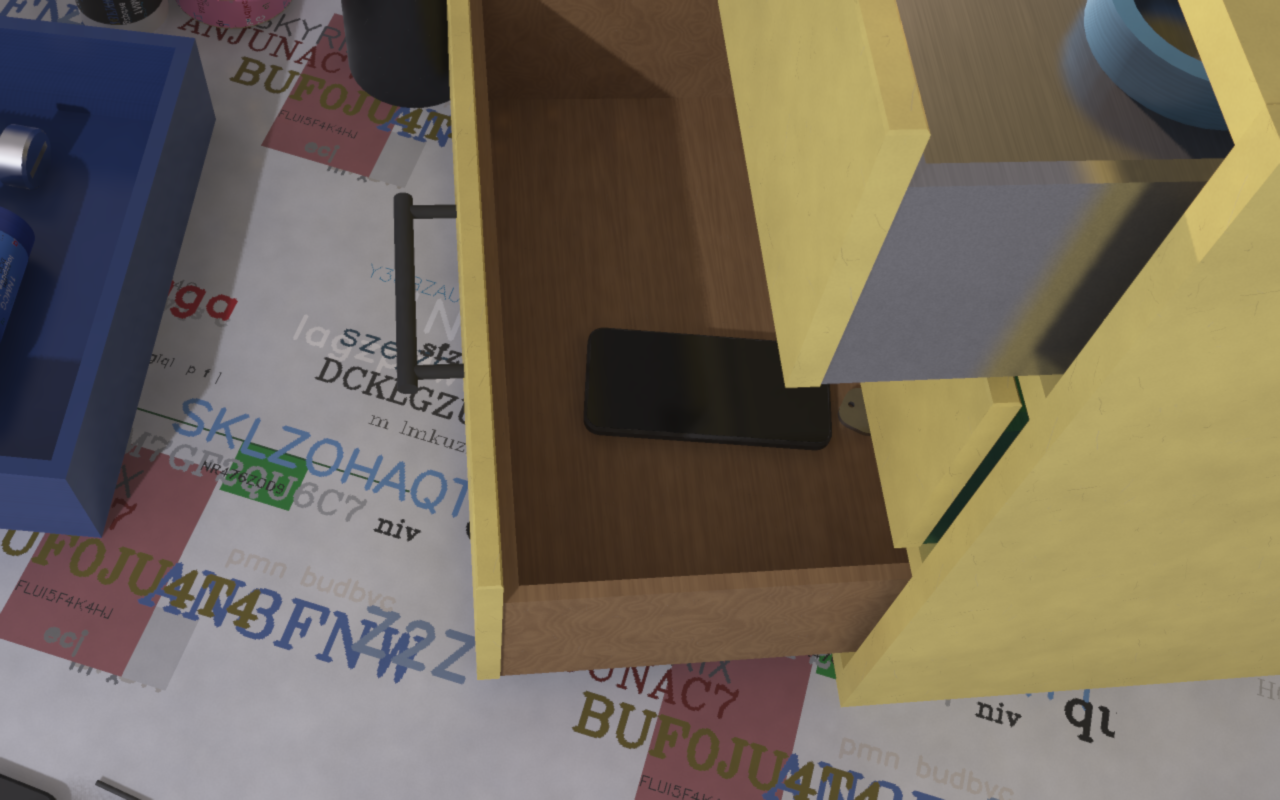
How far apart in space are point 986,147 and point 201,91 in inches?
21.12

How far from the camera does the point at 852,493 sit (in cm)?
78.7

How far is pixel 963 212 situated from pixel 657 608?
0.317 m

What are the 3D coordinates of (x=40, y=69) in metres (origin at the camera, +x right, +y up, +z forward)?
(-0.375, 0.207, 0.848)

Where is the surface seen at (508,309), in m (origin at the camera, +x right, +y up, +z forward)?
(-0.080, 0.055, 0.824)

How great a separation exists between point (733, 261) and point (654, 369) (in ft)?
0.333

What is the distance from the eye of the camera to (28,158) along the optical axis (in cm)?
82.4

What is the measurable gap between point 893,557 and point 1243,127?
0.450m

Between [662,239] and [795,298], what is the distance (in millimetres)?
424

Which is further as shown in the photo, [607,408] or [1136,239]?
[607,408]

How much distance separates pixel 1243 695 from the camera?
77.1 cm

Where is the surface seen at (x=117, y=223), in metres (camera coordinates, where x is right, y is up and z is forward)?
(-0.325, 0.110, 0.844)

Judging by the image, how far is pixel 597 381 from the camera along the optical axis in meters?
0.796

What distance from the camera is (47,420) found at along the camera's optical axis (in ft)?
2.543

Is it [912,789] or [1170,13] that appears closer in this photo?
[1170,13]

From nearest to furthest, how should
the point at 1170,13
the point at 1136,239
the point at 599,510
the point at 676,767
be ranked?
the point at 1136,239 → the point at 1170,13 → the point at 676,767 → the point at 599,510

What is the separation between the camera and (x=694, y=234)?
865 millimetres

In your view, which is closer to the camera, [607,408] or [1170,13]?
[1170,13]

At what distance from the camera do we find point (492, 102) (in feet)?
2.956

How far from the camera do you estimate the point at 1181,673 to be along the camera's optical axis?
75.5 cm

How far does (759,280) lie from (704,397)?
0.099 metres

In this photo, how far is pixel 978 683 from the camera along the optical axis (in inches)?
28.72

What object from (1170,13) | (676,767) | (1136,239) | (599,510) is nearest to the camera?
(1136,239)
